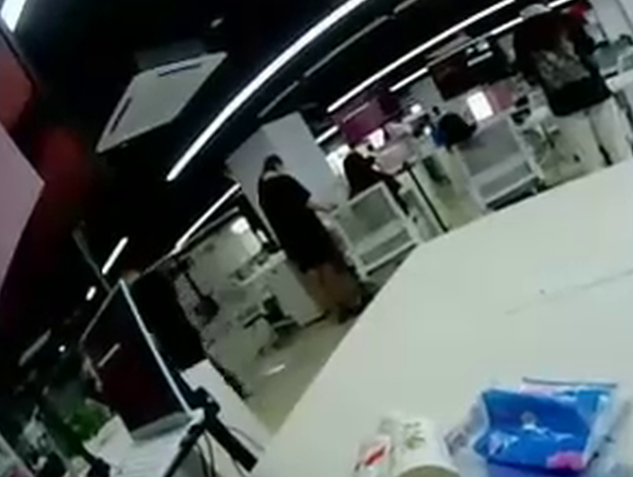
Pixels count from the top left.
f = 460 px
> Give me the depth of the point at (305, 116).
From the lens, the point at (305, 116) is about 644.8cm away.
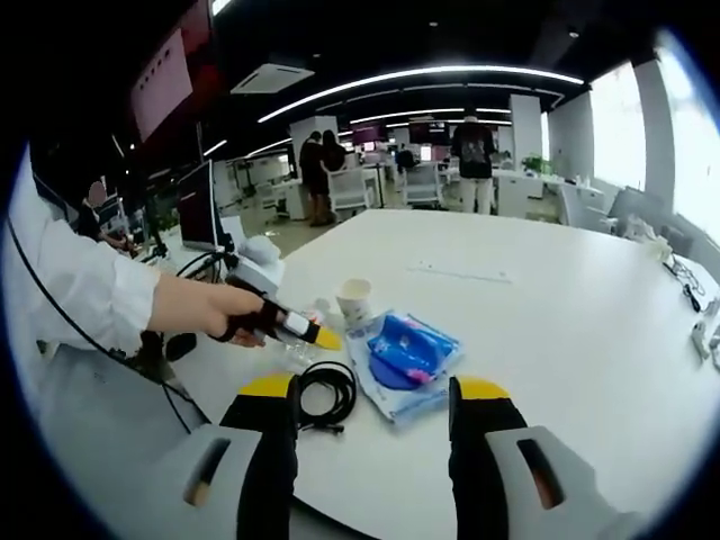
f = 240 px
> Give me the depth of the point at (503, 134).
From the lens, the point at (503, 134) is about 440.0cm away.
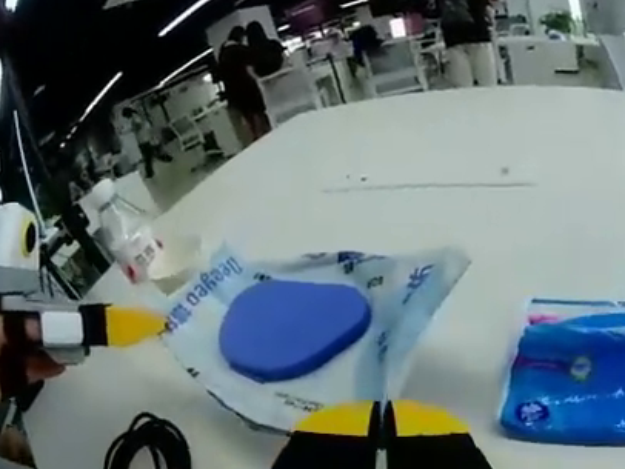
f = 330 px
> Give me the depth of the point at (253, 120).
From the lens, the point at (253, 120) is about 345.8cm away.
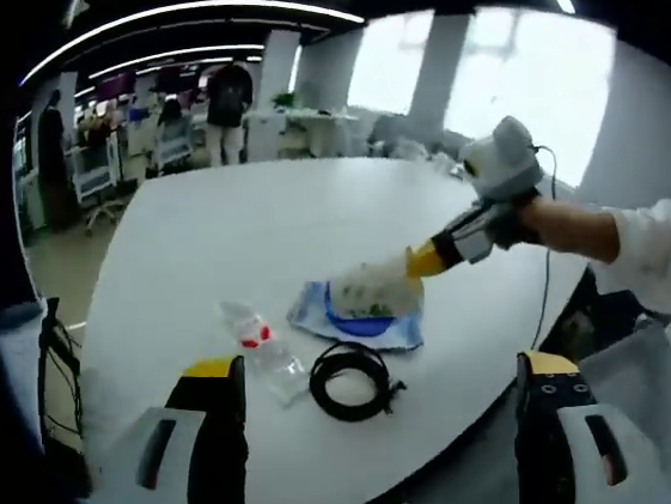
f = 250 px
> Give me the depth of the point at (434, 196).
From the lens, the point at (434, 196) is about 98.1cm away.
